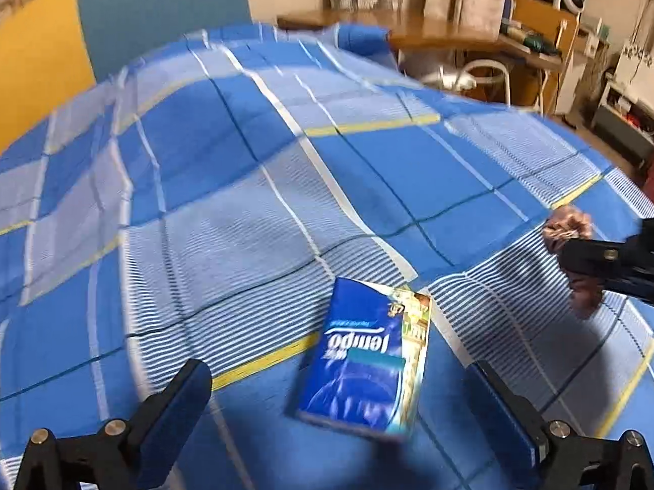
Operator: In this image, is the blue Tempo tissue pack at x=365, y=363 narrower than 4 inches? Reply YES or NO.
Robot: YES
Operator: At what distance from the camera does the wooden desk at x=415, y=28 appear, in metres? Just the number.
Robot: 0.597
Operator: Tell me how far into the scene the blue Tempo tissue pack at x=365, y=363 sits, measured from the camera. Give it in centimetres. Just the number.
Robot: 13.5
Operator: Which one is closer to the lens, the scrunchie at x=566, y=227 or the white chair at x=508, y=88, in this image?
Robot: scrunchie
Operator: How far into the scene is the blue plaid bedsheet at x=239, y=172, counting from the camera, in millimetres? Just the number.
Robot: 246
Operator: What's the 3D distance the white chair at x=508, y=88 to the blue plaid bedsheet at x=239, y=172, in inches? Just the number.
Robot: 58.2
